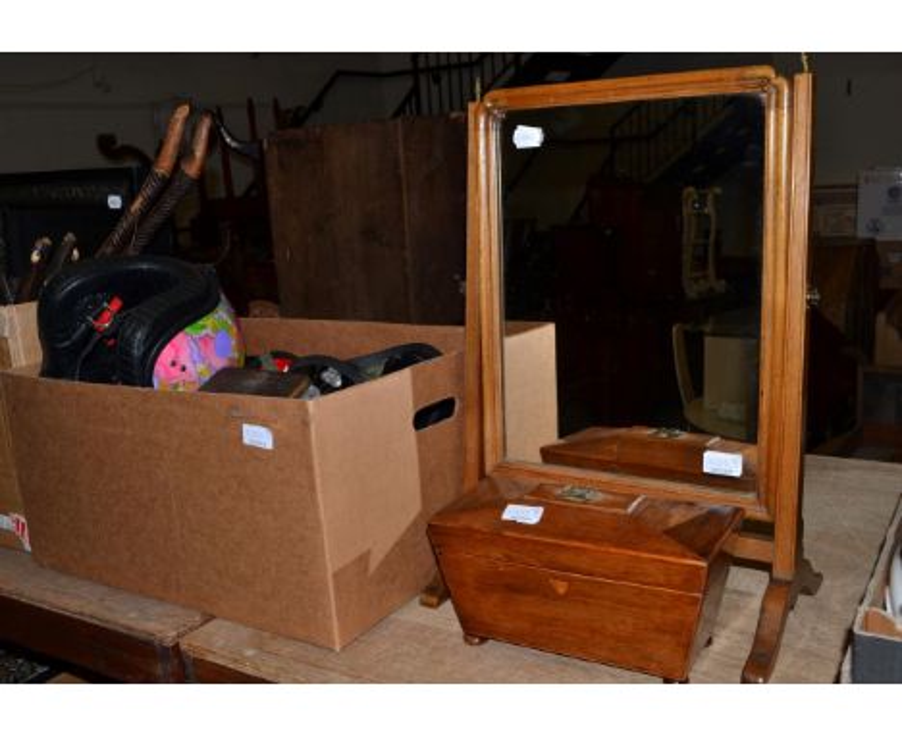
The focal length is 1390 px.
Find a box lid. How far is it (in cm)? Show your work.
Position in the image: (592, 534)
Endpoints: (430, 523), (723, 542)
Apparent size = sqrt((723 - 430)**2 + (542 - 523)**2) = 294 px
Physical size ~ 27.5 cm
Distance from the camera = focal length * physical size / apparent size = 1390 * 27.5 / 294 = 130.0 cm
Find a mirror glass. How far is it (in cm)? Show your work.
Position in the image: (633, 284)
Endpoints: (633, 103), (636, 473)
Apparent size = sqrt((636 - 633)**2 + (473 - 103)**2) = 370 px
Physical size ~ 40.0 cm
Distance from the camera = focal length * physical size / apparent size = 1390 * 40.0 / 370 = 150.3 cm
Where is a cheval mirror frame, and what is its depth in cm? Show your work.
Position in the image: (771, 326)
Endpoints: (598, 83), (766, 679)
Apparent size = sqrt((766 - 598)**2 + (679 - 83)**2) = 619 px
Physical size ~ 60.0 cm
Distance from the camera = focal length * physical size / apparent size = 1390 * 60.0 / 619 = 134.7 cm
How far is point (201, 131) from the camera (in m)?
1.634
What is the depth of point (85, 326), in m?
1.538
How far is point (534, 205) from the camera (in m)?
1.563
